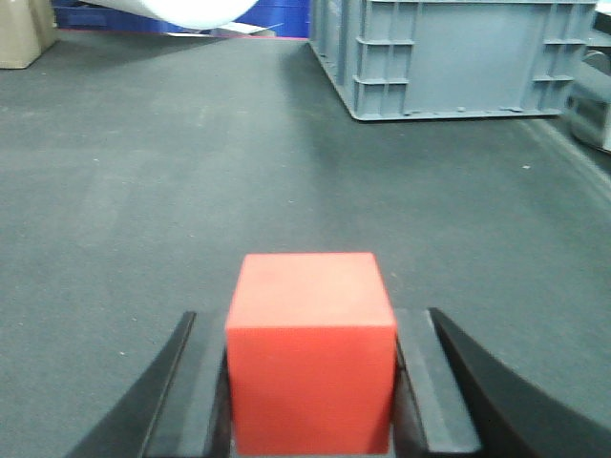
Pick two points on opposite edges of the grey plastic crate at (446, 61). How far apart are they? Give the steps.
True size ≈ 54.0 cm
Endpoints: (319, 61), (579, 61)
Size in pixels = 579 - 319 = 260 px
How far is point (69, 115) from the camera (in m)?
0.840
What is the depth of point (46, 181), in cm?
65.6
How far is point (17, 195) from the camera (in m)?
0.627
